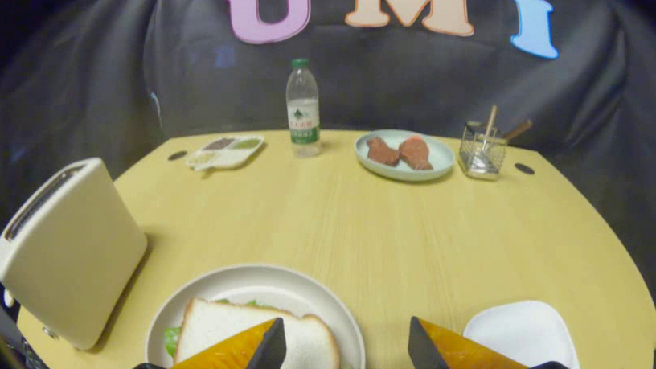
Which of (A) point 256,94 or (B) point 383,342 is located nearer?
(B) point 383,342

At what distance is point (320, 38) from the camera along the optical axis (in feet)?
2.271

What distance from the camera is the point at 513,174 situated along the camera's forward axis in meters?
0.523

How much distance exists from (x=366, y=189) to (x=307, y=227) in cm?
14.3

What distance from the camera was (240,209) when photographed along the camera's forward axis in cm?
40.3

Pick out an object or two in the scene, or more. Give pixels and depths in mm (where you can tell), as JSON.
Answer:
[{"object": "round plate", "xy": [326, 308], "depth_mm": 225}, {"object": "yellow table", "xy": [383, 238], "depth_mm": 337}, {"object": "cream toaster", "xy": [69, 251]}, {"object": "white tray", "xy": [527, 330], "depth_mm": 176}, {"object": "small sectioned dish", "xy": [226, 152], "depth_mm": 570}, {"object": "water bottle", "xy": [302, 108]}]

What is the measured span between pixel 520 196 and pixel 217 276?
552mm

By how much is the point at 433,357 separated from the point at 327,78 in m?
0.823

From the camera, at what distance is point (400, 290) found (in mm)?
258

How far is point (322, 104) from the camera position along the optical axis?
31.92 inches

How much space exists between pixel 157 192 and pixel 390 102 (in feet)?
2.238

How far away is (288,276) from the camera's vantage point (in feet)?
0.836

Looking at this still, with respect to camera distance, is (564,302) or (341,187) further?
(341,187)

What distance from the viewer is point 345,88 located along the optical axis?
2.531 ft

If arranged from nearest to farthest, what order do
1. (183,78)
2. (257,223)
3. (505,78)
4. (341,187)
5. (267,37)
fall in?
1. (257,223)
2. (341,187)
3. (505,78)
4. (267,37)
5. (183,78)

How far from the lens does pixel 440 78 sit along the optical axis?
27.07 inches

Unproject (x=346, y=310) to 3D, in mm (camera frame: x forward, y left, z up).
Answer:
(207, -15, -127)

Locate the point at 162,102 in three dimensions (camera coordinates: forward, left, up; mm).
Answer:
(817, 631, 385)
